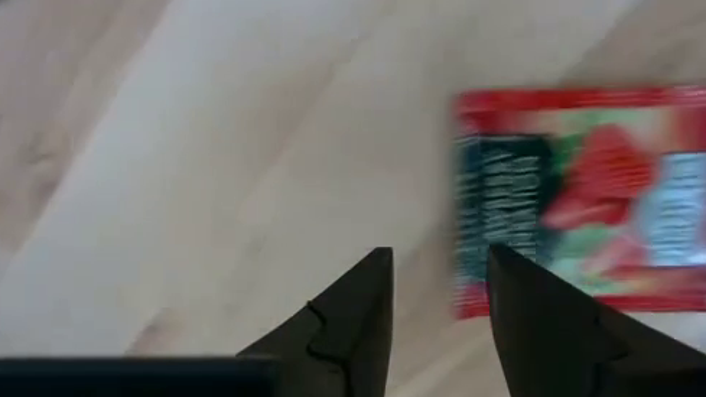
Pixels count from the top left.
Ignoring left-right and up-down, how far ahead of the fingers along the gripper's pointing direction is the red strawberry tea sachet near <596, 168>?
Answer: 0.026 m.
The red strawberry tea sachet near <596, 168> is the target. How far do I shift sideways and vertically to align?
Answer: Right 0.044 m, then up 0.017 m.
